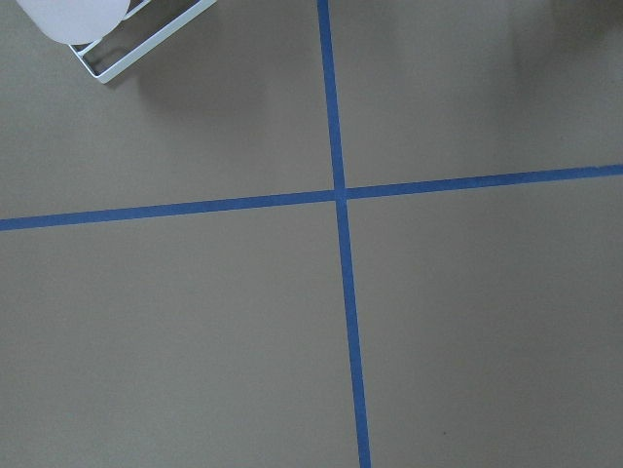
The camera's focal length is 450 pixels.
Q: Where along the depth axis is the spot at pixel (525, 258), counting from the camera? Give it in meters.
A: Its depth is about 0.40 m.
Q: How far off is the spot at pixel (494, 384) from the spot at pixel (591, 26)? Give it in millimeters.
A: ~336 mm
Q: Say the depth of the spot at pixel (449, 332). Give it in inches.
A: That's 16 in.
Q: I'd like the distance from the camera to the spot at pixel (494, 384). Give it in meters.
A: Somewhere near 0.40 m.
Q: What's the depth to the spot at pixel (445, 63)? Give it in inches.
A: 16 in from the camera.
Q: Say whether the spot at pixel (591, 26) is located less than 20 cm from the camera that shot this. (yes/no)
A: No
